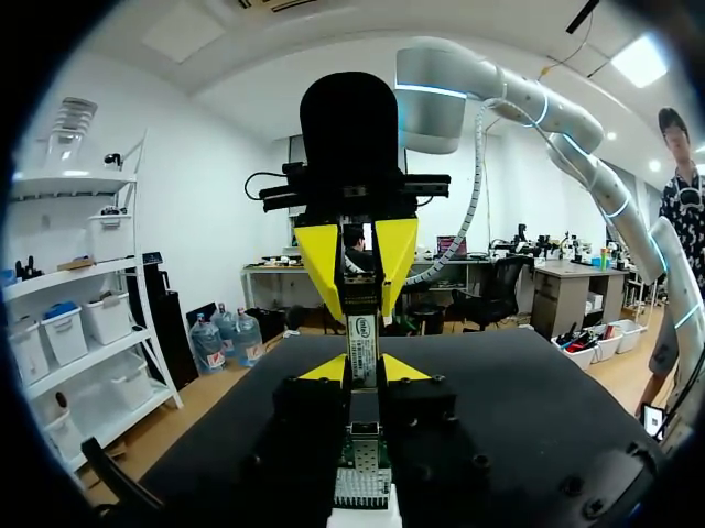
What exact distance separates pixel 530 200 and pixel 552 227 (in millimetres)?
489

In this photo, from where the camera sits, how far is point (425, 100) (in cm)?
22.2

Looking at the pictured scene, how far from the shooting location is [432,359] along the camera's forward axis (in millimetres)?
447

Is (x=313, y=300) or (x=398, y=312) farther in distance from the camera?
(x=313, y=300)

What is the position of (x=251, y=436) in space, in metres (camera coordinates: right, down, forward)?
(-0.156, 0.234, 0.233)

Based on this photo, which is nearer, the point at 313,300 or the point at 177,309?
the point at 177,309

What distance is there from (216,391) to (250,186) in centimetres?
239.7

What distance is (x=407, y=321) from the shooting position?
80.29 inches

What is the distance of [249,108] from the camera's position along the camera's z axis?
1.88 m

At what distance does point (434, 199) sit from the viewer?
2.77 metres

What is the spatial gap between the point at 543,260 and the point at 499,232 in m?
1.06

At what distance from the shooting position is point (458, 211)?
2708 mm

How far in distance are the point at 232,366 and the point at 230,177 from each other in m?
2.04

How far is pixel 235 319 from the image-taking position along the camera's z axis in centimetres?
169.0

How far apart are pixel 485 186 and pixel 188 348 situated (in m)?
3.59

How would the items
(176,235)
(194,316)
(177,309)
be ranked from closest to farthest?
(177,309), (176,235), (194,316)

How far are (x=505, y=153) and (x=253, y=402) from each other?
349.2 centimetres

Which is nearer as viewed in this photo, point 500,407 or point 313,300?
point 500,407

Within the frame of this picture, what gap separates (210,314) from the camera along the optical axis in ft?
6.52

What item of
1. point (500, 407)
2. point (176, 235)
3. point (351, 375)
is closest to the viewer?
point (351, 375)

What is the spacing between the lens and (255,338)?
1.69 metres

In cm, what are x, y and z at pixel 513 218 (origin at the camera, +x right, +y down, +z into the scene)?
(196.6, -66.3, 252.2)

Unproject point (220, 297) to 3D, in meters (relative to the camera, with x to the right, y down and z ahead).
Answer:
(-1.549, 0.311, 2.169)
